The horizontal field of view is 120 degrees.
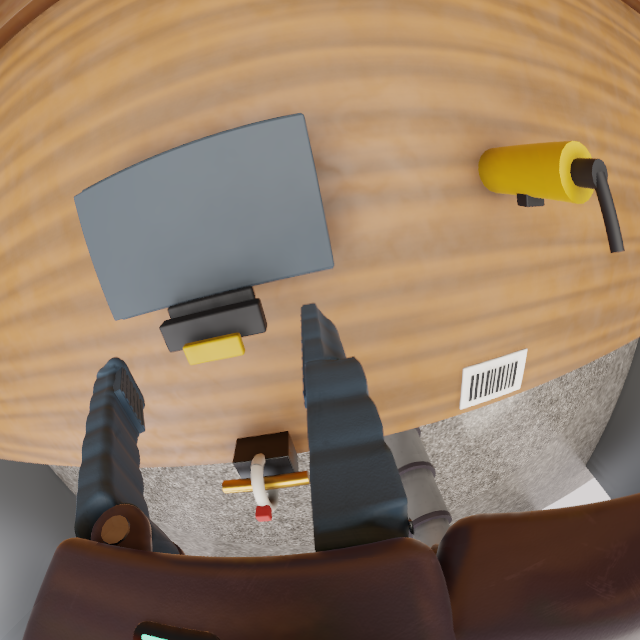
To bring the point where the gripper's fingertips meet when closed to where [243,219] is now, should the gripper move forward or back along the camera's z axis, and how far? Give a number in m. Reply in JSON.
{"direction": "forward", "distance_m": 0.035}

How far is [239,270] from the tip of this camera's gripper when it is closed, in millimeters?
92

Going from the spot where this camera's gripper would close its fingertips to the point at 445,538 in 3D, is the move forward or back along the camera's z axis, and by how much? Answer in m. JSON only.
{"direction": "back", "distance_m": 0.144}

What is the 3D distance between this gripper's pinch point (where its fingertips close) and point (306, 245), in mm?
83

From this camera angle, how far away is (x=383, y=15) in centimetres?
20.9

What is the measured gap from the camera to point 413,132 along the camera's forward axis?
27.1cm

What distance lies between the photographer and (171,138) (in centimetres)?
25.4

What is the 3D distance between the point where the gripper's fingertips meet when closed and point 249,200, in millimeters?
115

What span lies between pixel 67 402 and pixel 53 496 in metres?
2.334

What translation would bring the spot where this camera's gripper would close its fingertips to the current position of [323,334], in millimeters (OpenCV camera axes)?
(11, 0, -43)

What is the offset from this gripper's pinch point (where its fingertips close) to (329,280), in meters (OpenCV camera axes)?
(0.020, -0.050, 0.138)

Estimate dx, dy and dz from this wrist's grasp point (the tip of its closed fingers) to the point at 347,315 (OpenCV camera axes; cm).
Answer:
(4.1, -1.2, 15.7)

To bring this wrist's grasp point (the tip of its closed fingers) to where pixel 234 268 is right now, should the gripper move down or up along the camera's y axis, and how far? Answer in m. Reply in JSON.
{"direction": "up", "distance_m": 0.050}

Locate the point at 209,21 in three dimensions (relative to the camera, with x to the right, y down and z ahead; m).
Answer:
(-0.119, -0.321, 0.199)

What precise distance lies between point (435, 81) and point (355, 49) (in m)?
0.094

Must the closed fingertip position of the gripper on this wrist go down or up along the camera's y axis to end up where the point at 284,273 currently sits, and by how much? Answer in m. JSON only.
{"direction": "up", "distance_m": 0.046}

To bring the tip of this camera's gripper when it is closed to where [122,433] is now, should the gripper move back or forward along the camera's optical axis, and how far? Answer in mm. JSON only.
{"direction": "back", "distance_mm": 75}

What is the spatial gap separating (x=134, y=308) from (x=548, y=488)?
3.585 meters

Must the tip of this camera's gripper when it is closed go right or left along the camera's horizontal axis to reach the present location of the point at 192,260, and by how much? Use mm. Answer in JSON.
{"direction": "left", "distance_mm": 98}

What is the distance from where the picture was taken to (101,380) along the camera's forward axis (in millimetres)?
145
